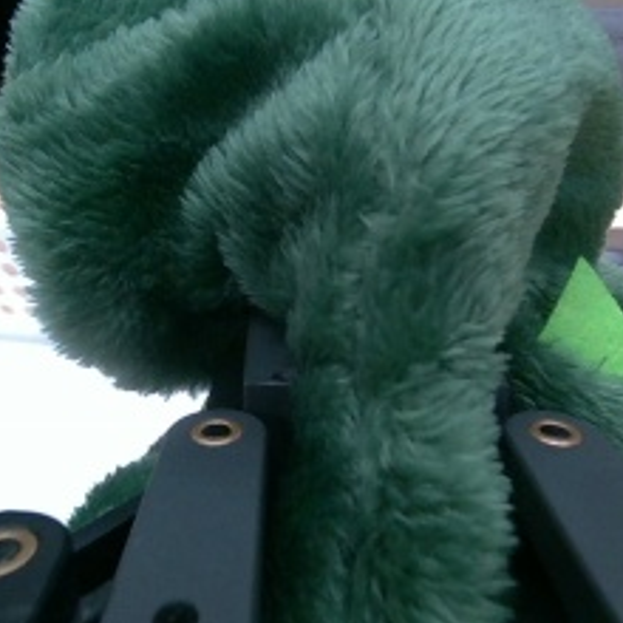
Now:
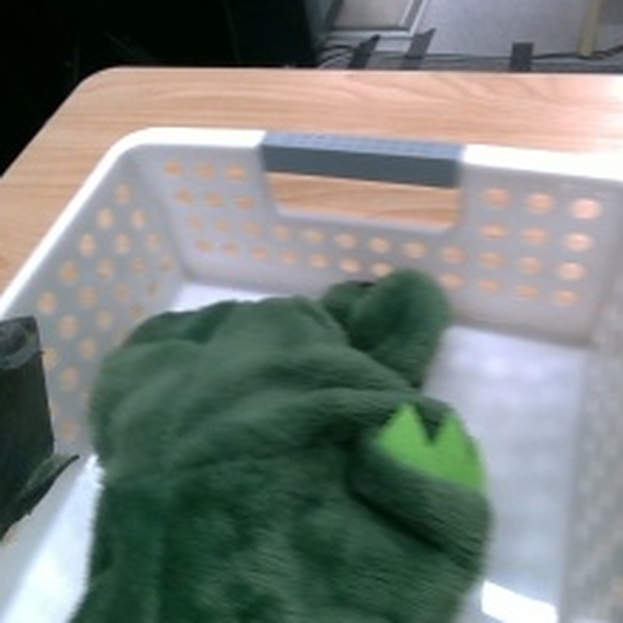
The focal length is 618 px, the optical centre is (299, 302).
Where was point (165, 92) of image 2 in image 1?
out of view
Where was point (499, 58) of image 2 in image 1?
hidden
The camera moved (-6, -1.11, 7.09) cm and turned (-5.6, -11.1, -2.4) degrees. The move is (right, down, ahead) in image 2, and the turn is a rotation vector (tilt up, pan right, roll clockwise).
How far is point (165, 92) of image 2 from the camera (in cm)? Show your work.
Match in image 1: out of view, so can't triangulate
Depth by eye ≈ 43.4 cm
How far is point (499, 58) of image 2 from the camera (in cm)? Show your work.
Match in image 1: hidden, so can't triangulate
Depth by eye ≈ 148.6 cm
